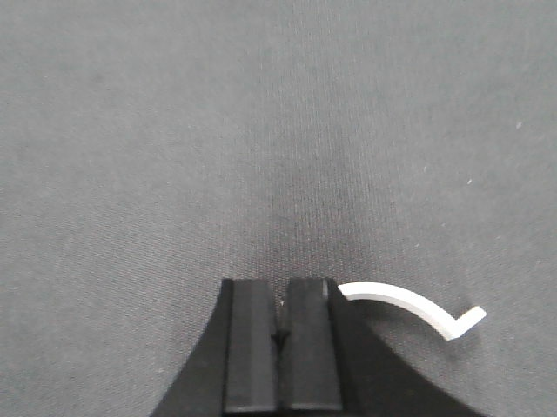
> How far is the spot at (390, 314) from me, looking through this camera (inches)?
~10.2 inches
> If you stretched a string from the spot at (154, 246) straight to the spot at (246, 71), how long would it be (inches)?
~6.2 inches
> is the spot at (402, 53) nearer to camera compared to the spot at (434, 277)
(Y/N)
N
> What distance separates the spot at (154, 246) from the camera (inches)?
~11.8 inches
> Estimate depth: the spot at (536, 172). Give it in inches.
~11.1 inches
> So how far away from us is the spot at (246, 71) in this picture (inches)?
~13.8 inches
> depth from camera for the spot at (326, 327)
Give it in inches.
~3.7 inches
